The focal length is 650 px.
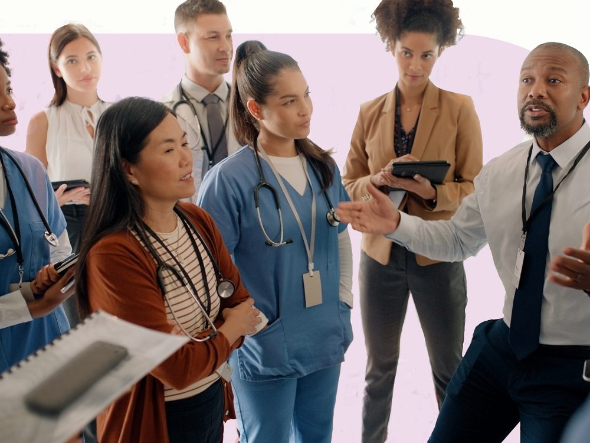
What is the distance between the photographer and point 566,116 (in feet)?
6.89

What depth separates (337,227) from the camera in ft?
8.18

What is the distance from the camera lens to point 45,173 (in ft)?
7.12

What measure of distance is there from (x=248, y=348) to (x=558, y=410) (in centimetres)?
102

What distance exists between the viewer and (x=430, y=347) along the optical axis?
2.93 metres

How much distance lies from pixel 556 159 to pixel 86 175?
2181 millimetres

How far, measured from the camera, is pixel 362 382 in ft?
12.0

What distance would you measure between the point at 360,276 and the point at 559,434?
4.06ft

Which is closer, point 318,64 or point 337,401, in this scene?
point 337,401

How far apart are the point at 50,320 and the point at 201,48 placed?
5.33ft

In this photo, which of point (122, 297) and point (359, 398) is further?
point (359, 398)

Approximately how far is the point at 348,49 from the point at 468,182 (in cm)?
178

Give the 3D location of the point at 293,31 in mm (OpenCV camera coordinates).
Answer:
(-10, -1234, 4208)

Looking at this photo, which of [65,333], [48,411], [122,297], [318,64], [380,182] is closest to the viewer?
[48,411]

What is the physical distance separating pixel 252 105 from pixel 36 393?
5.15ft

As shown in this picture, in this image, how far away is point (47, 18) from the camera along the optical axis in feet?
12.8

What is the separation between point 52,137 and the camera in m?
3.17

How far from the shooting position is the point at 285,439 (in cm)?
232

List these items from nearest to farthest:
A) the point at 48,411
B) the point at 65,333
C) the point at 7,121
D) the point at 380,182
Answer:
the point at 48,411 < the point at 65,333 < the point at 7,121 < the point at 380,182

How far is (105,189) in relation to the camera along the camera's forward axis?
1.82 m

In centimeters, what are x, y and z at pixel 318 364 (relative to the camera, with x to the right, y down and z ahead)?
(8, 51, 233)

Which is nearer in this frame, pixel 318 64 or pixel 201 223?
pixel 201 223

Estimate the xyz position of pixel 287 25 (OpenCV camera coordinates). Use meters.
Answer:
(-0.05, -1.26, 4.18)
